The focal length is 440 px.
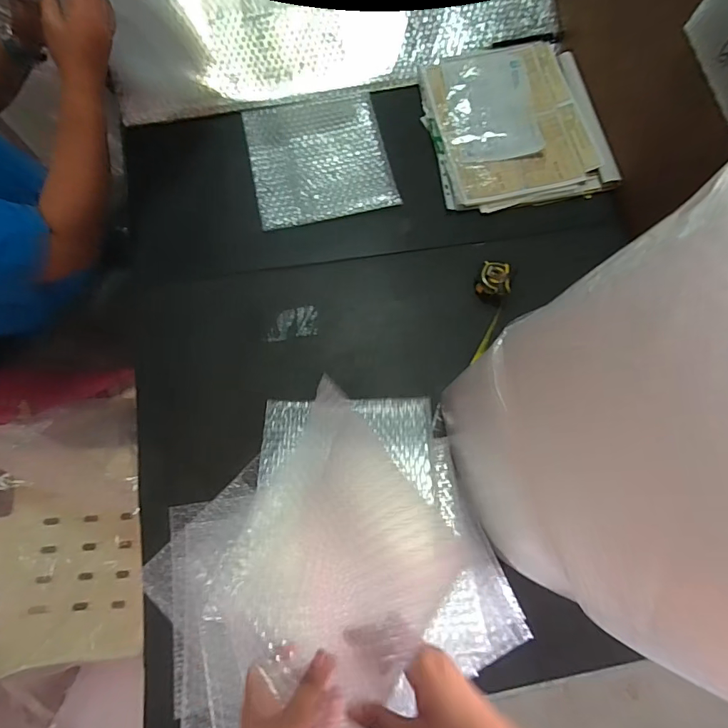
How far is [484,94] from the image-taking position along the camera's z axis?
30.53 inches

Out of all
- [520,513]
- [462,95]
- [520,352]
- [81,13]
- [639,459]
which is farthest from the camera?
[462,95]

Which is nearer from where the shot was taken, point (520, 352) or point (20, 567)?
point (520, 352)

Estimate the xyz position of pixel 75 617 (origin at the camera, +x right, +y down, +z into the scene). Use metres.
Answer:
(-0.538, 0.471, 0.818)

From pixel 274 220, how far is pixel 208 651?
609mm

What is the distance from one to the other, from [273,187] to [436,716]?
0.720 meters

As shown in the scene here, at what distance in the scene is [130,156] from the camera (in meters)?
0.768

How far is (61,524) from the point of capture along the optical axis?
86.6cm

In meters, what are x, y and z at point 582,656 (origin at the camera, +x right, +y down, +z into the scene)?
(0.254, 0.340, 0.510)

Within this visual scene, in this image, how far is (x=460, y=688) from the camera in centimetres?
31.3

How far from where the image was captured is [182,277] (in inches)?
27.38

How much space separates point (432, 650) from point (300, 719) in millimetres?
115

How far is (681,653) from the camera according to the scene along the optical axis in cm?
26.4

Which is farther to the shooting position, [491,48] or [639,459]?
[491,48]

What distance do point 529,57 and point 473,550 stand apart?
0.838m

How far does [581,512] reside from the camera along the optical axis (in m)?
0.323

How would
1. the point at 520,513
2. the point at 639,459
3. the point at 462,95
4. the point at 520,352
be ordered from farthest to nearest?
the point at 462,95 > the point at 520,513 > the point at 520,352 > the point at 639,459

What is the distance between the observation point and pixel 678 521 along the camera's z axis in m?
0.247

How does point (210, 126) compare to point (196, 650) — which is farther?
point (210, 126)

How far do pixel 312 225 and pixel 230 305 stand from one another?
189mm

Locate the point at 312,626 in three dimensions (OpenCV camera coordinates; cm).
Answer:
(-4.7, 23.9, 40.0)

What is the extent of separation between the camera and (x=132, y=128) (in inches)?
30.53

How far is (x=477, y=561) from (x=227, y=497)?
34.2 centimetres
